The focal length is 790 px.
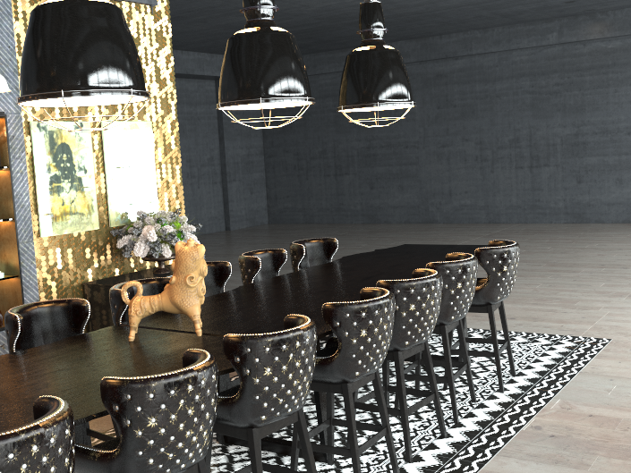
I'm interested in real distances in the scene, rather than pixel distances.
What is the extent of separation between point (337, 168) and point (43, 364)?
1664 centimetres

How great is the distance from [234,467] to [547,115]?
14170 millimetres

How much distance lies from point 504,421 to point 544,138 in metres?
13.0

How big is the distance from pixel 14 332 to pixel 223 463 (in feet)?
4.92

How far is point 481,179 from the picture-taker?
18.2 m

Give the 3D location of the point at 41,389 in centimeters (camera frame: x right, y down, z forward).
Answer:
(-118, 66, 339)

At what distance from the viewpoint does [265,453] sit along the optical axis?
196 inches

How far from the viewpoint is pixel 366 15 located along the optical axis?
6013 mm

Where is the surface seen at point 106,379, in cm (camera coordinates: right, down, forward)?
(-77, 52, 288)

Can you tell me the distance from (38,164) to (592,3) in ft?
38.2

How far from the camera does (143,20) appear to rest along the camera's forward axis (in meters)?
8.42

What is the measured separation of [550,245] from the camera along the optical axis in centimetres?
1393

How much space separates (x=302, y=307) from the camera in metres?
4.89

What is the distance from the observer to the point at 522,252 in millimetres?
13251

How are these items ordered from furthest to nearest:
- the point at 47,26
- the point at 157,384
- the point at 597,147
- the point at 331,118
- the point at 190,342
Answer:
the point at 331,118 > the point at 597,147 > the point at 190,342 > the point at 47,26 > the point at 157,384

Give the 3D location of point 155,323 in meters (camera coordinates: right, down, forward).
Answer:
(-0.94, 0.51, 4.65)

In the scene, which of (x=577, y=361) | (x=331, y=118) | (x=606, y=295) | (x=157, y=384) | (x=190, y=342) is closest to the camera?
(x=157, y=384)

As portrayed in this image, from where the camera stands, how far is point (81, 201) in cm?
769

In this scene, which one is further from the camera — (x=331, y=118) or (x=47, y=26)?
(x=331, y=118)

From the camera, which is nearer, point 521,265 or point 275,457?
point 275,457

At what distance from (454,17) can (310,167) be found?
626 centimetres

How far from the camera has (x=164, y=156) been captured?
8.70 metres

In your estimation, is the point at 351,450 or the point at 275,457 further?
the point at 275,457
